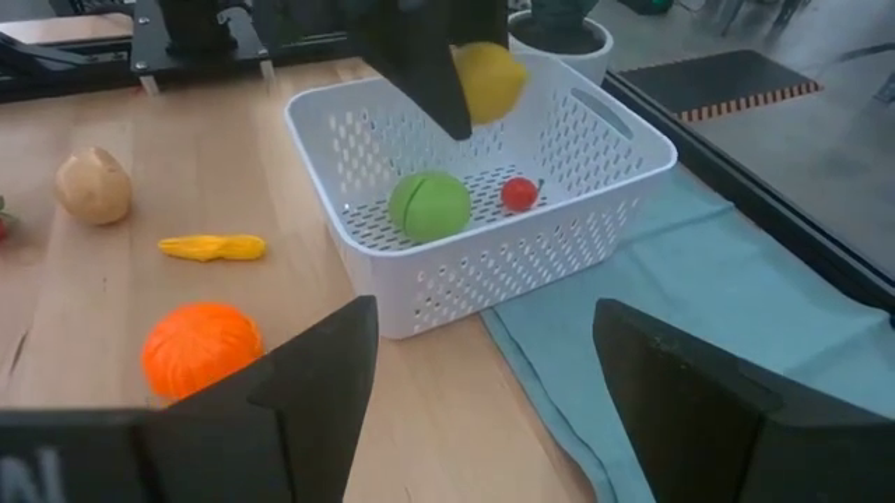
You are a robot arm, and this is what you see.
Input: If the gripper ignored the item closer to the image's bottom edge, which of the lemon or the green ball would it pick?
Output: the lemon
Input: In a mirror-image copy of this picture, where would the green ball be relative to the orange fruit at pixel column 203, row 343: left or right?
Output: left
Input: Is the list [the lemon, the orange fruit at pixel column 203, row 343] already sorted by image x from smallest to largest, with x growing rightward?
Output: no
